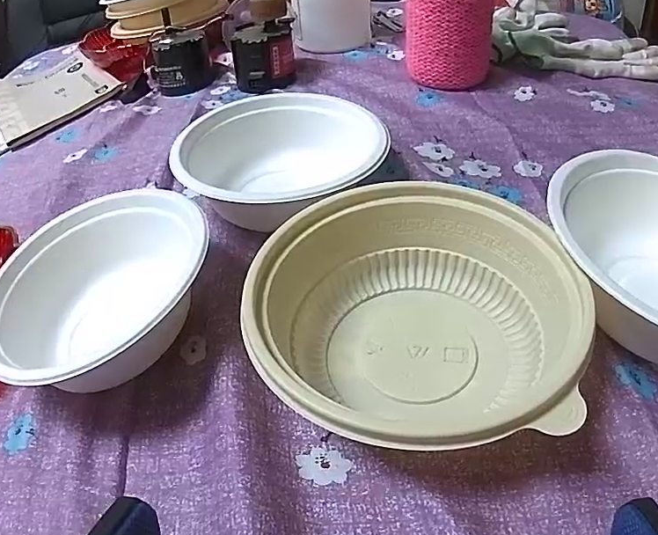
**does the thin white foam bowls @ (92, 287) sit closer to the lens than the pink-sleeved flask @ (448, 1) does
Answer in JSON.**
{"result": true}

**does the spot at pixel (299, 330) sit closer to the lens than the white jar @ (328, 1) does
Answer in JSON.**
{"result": true}

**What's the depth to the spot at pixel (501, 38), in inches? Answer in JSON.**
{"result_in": 19.5}

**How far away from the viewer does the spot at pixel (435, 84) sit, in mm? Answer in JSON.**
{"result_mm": 457}

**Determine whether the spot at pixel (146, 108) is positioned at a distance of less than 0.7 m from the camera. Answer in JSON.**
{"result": true}

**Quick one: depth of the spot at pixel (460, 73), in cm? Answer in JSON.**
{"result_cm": 44.5}

